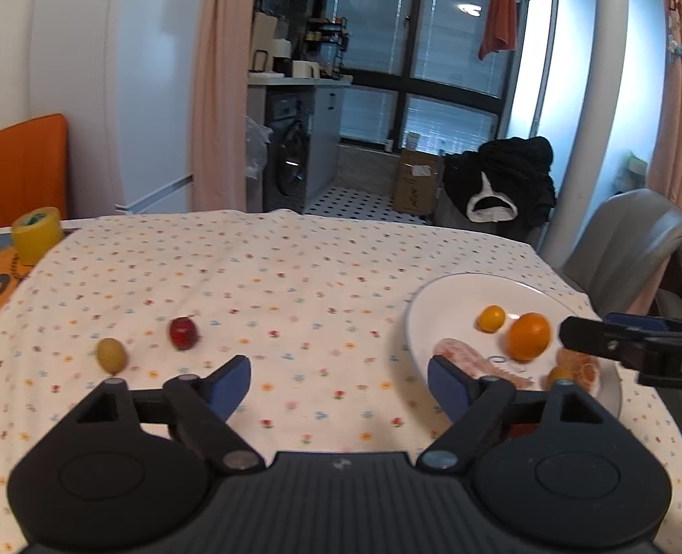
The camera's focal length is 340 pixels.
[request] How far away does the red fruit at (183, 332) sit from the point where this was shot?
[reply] 0.8 feet
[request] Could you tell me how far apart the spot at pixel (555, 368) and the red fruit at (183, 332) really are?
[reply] 1.0 feet
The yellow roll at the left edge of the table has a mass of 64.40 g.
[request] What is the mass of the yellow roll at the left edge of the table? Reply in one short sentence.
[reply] The yellow roll has a mass of 64.40 g.
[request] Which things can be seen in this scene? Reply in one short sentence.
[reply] There is a black gripper, a patterned tablecloth, a white plate with fruit-like items, two small round items on the table, a yellow roll of tape, an orange chair, a grey chair, a cardboard box, dark clothing, curtains and a washing machine.
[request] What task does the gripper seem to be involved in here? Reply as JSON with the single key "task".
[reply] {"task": "moving small fruit-like items between the table and the plate"}
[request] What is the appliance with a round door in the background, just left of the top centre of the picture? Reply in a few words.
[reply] A front-loading washing machine
